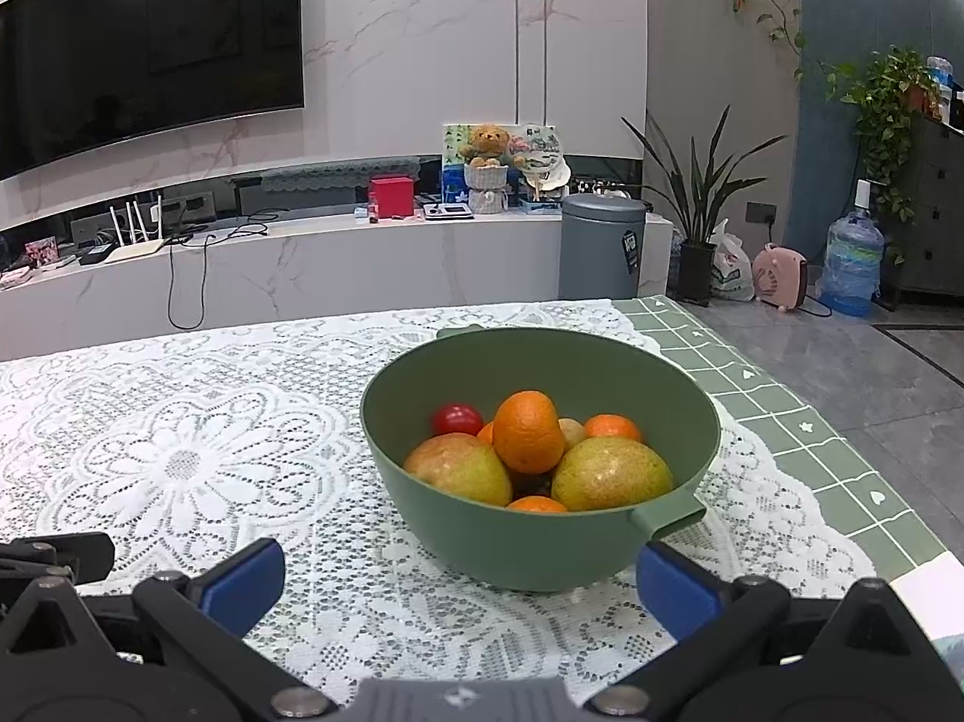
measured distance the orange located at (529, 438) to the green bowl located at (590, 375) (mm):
107
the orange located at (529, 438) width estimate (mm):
38
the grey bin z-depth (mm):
1427
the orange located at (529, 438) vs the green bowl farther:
green bowl
